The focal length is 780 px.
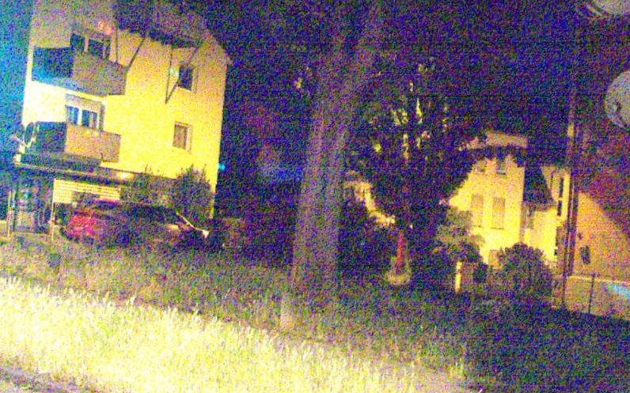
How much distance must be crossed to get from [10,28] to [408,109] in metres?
17.0

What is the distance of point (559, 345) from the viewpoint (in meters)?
10.4

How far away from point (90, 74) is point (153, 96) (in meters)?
4.68

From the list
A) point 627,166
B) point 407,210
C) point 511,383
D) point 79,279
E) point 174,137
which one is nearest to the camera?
point 511,383

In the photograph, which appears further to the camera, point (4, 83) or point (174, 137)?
point (174, 137)

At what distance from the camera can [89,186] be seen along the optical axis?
108 ft

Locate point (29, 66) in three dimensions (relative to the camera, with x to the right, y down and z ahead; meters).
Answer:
(-10.61, -4.68, 30.36)

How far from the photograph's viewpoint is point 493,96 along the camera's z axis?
21534mm

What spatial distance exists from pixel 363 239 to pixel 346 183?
362 inches

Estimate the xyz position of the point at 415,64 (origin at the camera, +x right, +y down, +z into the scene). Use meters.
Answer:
(1.71, -2.13, 13.14)

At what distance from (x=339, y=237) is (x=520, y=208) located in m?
31.7

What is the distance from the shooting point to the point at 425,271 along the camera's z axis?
1808 centimetres

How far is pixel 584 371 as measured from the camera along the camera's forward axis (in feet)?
28.8

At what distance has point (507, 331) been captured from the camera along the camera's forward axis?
37.5 feet

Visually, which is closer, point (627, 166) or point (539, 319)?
point (539, 319)

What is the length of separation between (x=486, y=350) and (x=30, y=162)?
29.3 metres

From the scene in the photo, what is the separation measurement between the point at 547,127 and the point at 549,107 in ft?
7.21

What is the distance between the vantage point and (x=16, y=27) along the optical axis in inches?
1215

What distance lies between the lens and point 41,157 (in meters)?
31.1

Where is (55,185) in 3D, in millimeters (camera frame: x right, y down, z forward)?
(-11739, -454, 36699)

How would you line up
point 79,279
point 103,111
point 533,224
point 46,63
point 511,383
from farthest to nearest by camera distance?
1. point 533,224
2. point 103,111
3. point 46,63
4. point 79,279
5. point 511,383

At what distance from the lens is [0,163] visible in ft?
102

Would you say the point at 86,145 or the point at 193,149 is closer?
the point at 86,145
